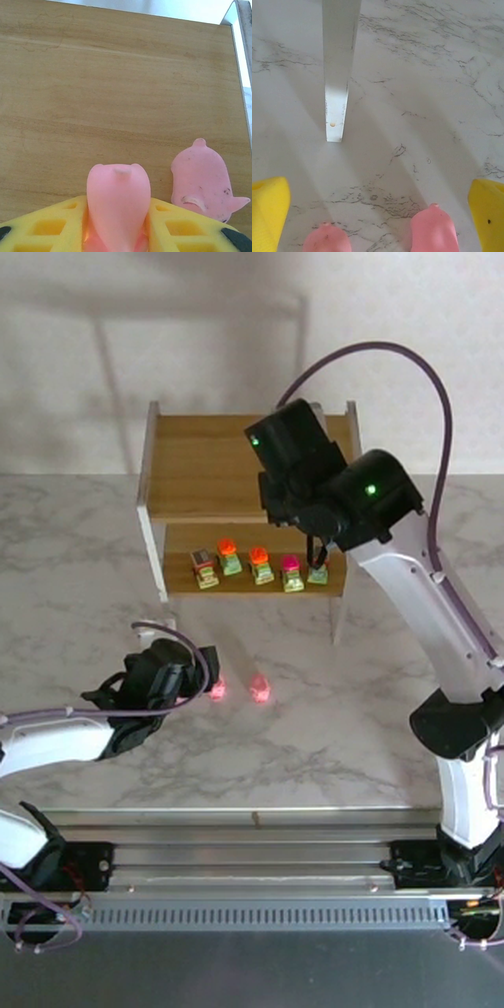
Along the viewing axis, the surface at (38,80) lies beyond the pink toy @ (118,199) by 2.9 inches.
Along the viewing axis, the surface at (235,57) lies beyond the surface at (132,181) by 4.0 inches.
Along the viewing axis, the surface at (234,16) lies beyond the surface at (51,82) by 1.5 inches.
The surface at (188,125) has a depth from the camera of 5.9 inches.
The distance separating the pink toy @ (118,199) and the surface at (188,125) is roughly 3.6 inches.
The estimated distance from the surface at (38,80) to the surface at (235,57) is 6.5 inches.
